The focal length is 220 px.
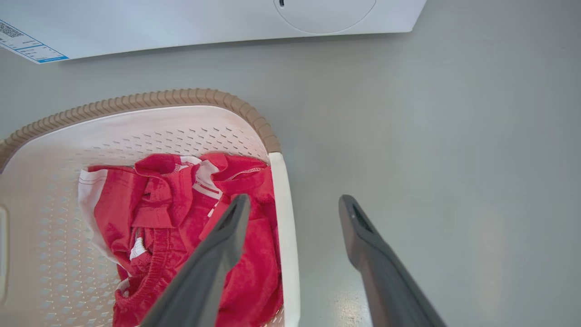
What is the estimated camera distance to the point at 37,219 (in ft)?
0.596

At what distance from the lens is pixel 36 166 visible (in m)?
0.164

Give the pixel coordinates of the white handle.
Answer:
[283, 218]
